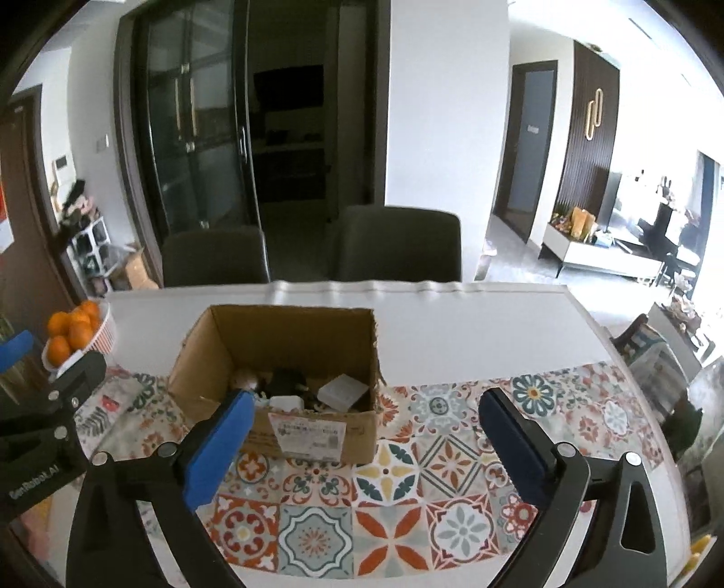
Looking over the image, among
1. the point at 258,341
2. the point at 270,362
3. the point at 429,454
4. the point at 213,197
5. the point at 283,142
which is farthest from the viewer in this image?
the point at 283,142

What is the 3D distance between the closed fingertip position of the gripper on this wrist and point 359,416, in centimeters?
12.2

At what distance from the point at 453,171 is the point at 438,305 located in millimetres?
1011

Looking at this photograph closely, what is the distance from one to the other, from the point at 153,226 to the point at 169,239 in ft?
3.810

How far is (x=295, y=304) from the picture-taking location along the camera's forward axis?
602 mm

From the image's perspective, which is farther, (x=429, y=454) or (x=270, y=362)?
(x=270, y=362)

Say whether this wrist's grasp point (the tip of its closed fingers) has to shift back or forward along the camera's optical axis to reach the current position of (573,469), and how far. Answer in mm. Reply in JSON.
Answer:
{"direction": "back", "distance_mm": 76}

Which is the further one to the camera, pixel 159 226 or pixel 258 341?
pixel 159 226

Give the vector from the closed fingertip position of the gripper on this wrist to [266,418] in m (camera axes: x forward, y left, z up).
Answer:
(0.116, 0.098, -0.068)

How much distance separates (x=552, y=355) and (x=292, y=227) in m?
2.599

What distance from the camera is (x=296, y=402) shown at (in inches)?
13.52

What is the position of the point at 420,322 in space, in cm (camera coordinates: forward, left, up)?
(56.1, -11.1, -2.2)

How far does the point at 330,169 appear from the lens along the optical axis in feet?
4.841

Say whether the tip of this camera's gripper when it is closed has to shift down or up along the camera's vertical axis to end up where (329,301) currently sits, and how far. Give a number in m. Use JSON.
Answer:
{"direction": "up", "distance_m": 0.059}

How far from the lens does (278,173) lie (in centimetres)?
286.8

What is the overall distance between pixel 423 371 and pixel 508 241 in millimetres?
2800

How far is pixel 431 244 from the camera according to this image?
2.595 ft

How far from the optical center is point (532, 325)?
0.555 meters

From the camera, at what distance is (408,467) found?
1.097ft

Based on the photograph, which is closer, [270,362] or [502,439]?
[502,439]

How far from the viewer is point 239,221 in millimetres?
1499

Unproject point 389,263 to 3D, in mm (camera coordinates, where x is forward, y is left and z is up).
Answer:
(815, -70, 142)

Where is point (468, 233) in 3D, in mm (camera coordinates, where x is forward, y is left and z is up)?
(1502, -596, 455)

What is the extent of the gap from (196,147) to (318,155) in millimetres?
1878

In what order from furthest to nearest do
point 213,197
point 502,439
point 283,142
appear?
point 283,142 → point 213,197 → point 502,439

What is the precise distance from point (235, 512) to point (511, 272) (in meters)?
2.476

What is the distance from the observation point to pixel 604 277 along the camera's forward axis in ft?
7.180
